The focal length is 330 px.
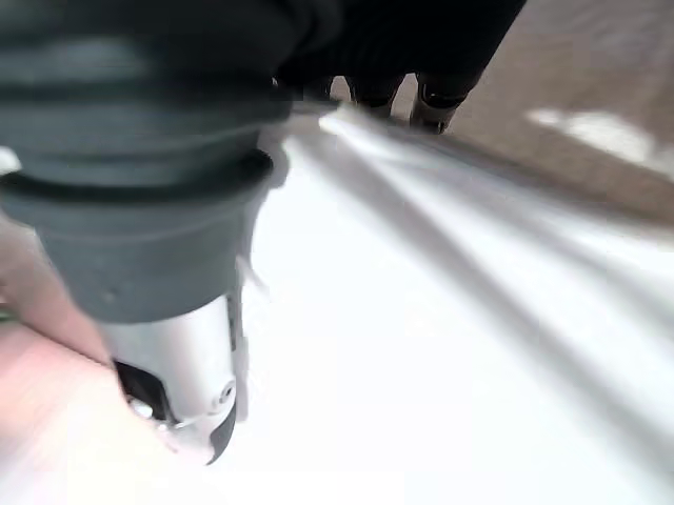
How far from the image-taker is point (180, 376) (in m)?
0.200

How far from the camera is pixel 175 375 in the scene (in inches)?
7.84
